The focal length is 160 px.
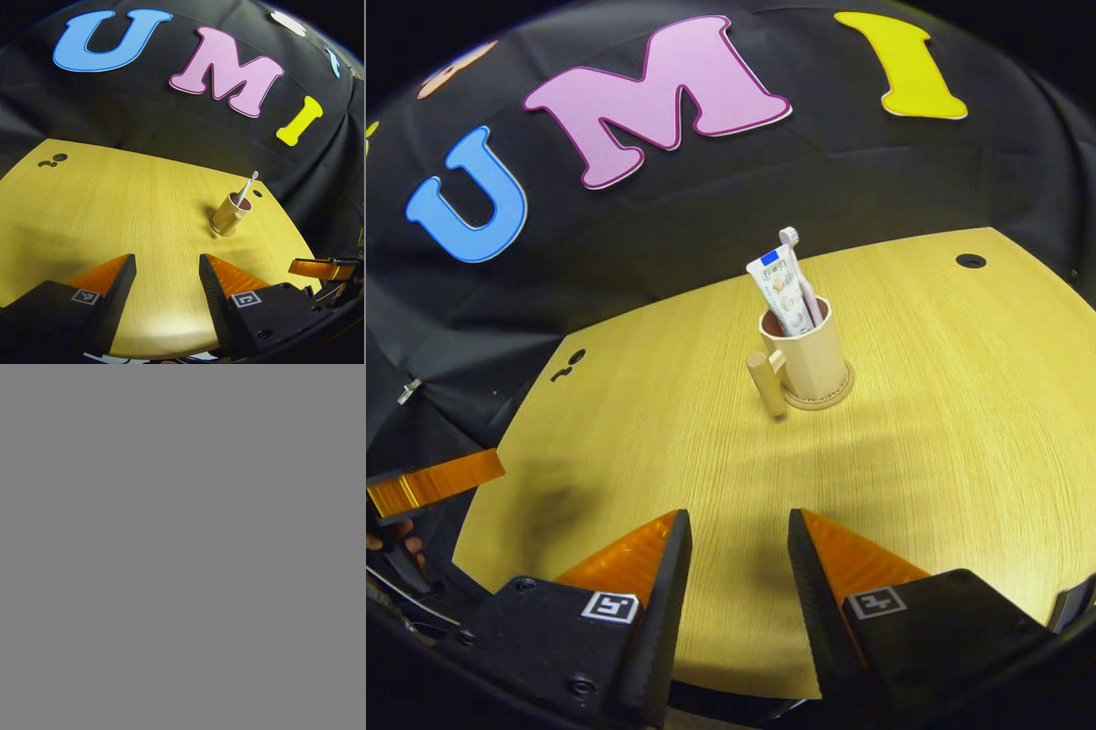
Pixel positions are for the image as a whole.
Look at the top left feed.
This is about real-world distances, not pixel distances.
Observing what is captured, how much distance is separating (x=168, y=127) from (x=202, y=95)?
0.552 feet

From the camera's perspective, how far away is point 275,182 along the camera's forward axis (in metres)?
0.803

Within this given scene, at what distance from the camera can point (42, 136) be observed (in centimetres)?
41.7

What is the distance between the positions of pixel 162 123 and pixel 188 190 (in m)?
0.266

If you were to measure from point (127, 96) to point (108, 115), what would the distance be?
3.76 inches

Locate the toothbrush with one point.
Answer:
(247, 186)

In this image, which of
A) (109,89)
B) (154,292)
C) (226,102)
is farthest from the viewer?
(226,102)

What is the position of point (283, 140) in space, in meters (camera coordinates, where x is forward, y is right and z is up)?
(0.595, 0.451, 0.208)

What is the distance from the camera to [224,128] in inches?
21.00

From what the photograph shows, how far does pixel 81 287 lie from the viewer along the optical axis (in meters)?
0.070

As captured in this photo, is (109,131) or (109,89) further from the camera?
(109,131)

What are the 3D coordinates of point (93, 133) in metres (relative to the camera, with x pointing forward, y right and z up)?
(0.482, -0.306, 0.195)

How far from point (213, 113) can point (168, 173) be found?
0.285m

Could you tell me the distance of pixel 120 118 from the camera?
0.456 m

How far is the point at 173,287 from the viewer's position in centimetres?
25.2

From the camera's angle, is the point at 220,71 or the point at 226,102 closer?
the point at 220,71

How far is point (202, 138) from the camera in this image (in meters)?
0.561

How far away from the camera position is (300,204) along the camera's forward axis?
2.710 ft

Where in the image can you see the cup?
[230, 216]
